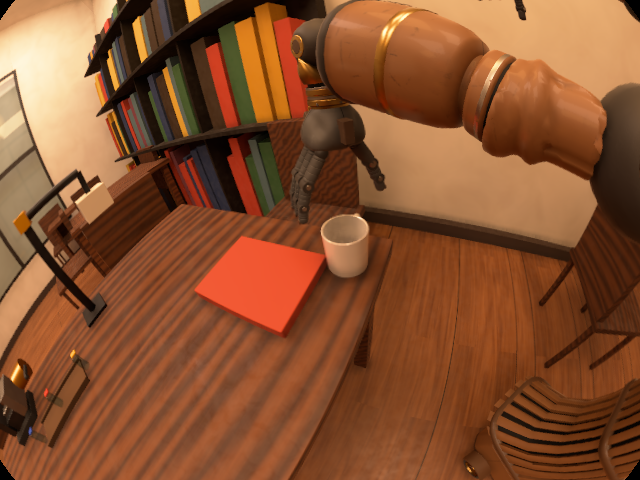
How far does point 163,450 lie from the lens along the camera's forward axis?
217 mm

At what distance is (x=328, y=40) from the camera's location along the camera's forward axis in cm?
14.7

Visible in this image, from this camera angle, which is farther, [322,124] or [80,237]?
[80,237]

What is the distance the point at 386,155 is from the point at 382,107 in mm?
1401

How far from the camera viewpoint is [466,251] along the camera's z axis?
138.8 cm

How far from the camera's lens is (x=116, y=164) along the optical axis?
8.600 feet

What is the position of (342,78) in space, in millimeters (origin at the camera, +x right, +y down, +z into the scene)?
(19, -138, 167)

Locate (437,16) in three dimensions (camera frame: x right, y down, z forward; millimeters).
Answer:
(84, -159, 97)

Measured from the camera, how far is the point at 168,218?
0.798m

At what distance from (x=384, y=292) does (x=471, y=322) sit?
0.533 meters

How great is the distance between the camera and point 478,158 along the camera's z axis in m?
1.147

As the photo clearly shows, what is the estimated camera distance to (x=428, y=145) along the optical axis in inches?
49.58

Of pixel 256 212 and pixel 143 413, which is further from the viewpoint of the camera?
pixel 256 212

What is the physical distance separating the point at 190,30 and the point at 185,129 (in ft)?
2.617

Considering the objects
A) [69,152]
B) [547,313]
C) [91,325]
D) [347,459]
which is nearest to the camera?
[91,325]

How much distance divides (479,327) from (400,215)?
0.942m

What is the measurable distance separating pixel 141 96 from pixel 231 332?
7.446 feet

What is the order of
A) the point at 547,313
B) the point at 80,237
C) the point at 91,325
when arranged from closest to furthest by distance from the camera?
1. the point at 91,325
2. the point at 547,313
3. the point at 80,237

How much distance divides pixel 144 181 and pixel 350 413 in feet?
4.546

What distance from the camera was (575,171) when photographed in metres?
0.076

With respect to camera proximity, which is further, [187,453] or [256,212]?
[256,212]

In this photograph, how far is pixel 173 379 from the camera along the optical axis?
1.074 feet

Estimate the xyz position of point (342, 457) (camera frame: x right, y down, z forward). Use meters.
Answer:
(0.092, 0.893, 0.664)
